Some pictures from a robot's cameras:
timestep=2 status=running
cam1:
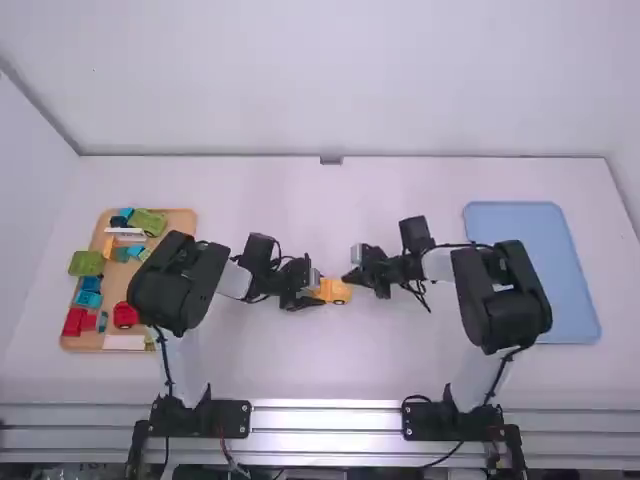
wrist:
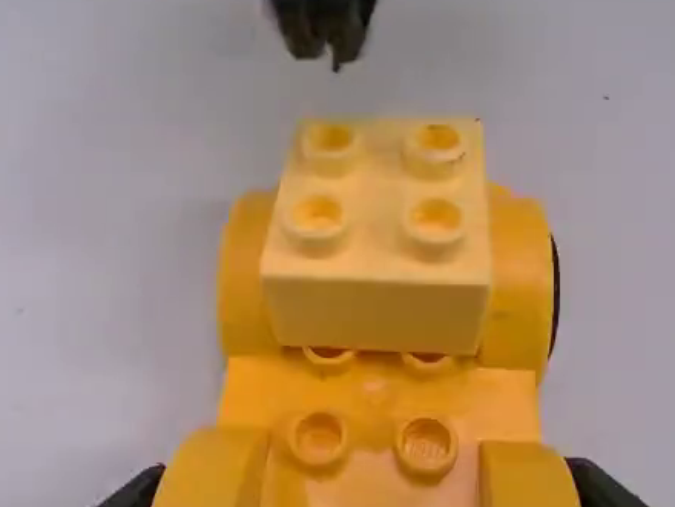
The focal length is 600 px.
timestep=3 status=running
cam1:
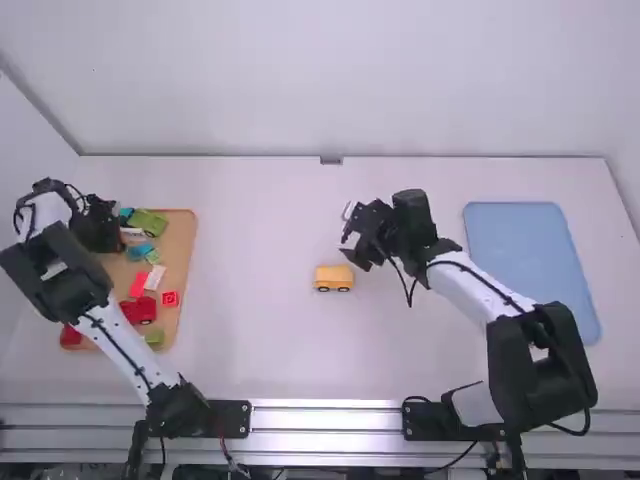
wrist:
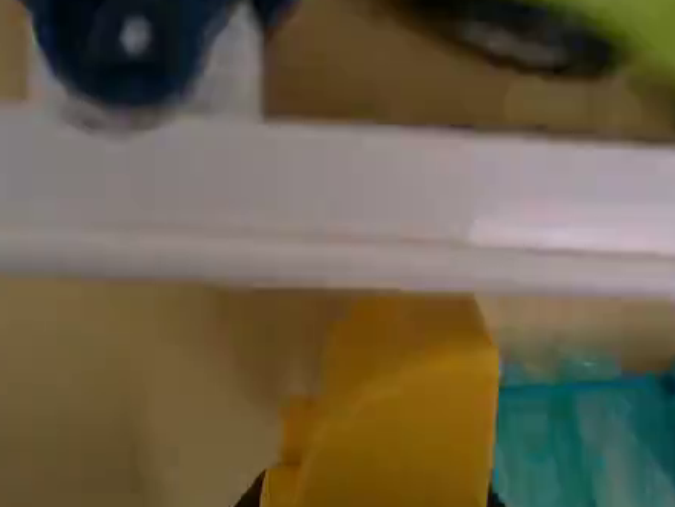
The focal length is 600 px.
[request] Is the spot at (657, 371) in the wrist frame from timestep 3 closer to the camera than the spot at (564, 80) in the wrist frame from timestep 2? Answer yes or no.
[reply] Yes
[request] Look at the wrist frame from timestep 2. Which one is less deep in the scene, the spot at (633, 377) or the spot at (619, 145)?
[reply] spot at (633, 377)
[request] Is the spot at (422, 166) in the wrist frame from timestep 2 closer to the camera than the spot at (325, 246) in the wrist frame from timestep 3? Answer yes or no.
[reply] No
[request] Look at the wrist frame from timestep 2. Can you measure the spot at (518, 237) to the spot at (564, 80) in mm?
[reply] 91
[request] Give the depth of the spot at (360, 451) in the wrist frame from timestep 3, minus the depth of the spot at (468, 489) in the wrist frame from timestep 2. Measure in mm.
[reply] -25
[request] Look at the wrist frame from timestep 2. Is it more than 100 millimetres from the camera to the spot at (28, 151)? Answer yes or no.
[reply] Yes
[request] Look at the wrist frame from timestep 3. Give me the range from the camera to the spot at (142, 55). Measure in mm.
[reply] 64
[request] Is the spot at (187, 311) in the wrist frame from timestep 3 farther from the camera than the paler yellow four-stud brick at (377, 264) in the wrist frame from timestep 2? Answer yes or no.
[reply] Yes
